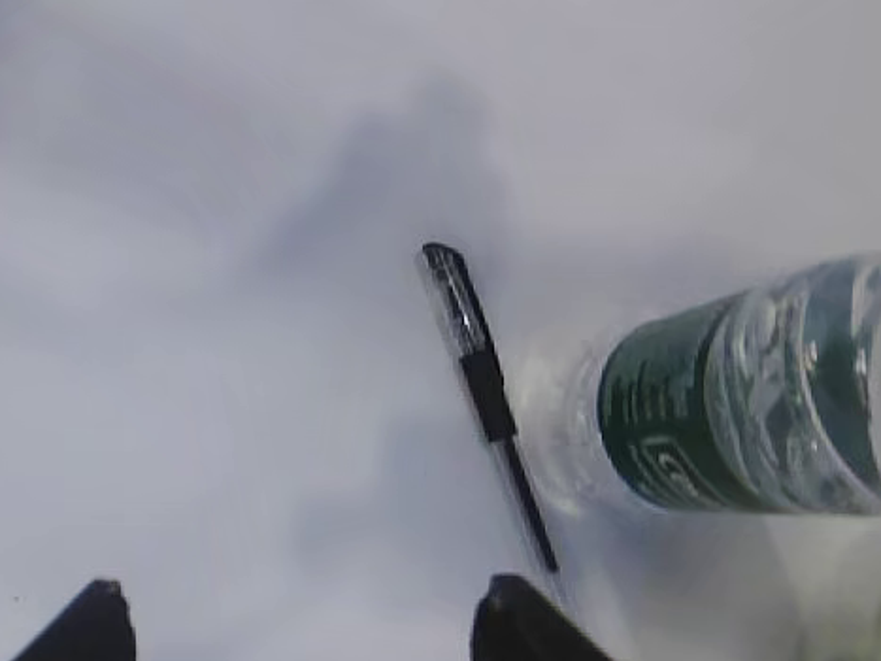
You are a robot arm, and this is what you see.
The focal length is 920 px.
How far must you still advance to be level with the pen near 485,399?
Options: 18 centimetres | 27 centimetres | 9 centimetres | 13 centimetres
18 centimetres
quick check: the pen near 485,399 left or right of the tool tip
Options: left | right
right
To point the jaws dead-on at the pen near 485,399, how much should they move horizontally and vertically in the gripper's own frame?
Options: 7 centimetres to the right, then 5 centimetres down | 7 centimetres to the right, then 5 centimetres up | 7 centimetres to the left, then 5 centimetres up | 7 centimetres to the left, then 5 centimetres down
7 centimetres to the right, then 5 centimetres down
